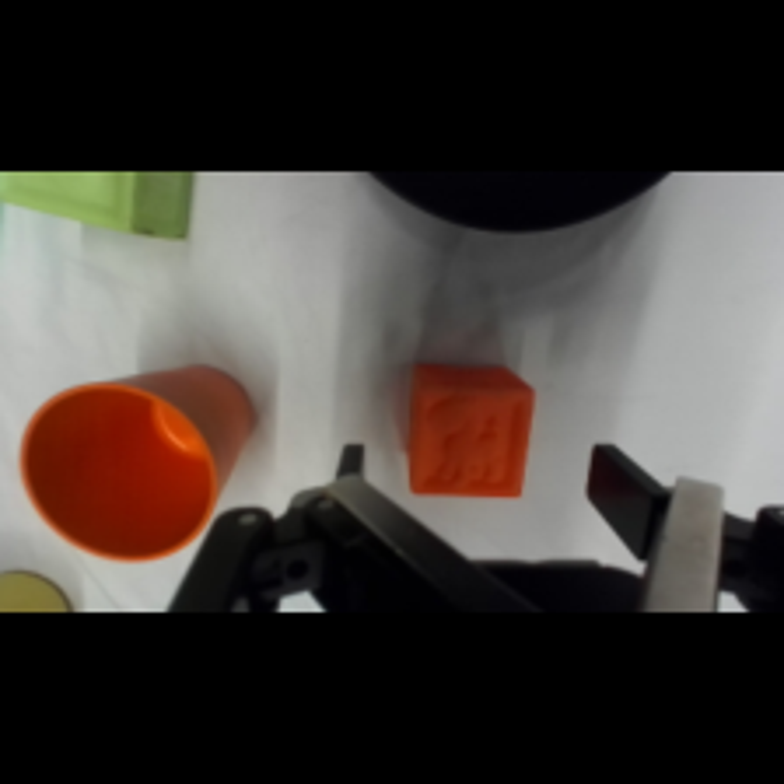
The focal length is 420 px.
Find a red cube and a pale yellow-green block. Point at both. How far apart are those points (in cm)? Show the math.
Red cube: at (470, 428), depth ≈ 18.8 cm
Pale yellow-green block: at (145, 201), depth ≈ 17.8 cm
Difference in the image plane ≈ 16.9 cm
Depth difference = 18.8 - 17.8 = 1.0 cm
Distance = sqrt(difference in the image plane^2 + depth difference^2) = sqrt(16.9^2 + 1.0^2) = 16.9 cm
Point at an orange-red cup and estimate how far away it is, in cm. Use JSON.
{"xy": [127, 463], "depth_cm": 21.8}
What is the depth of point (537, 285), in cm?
22.6
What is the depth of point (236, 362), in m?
0.235
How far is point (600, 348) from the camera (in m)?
0.234
